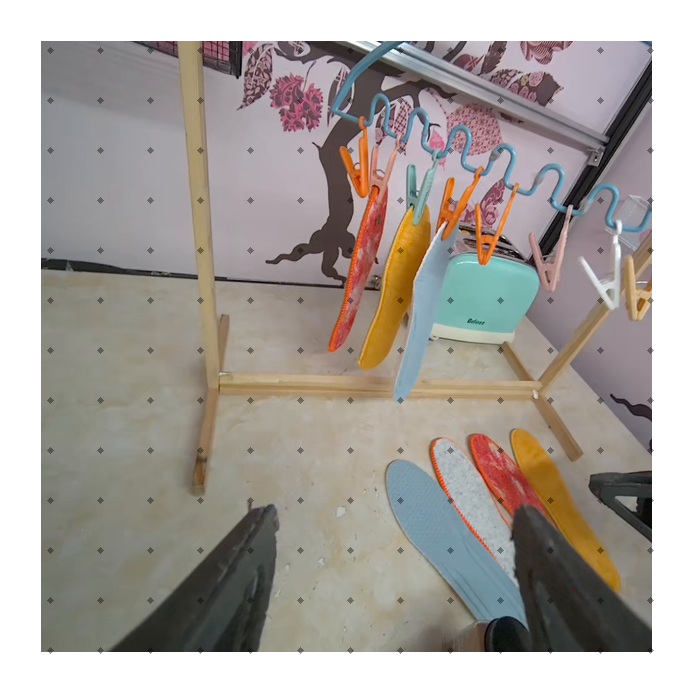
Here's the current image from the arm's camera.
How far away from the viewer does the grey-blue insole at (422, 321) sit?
17.0 inches
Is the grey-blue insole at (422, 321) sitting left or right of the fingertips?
Right
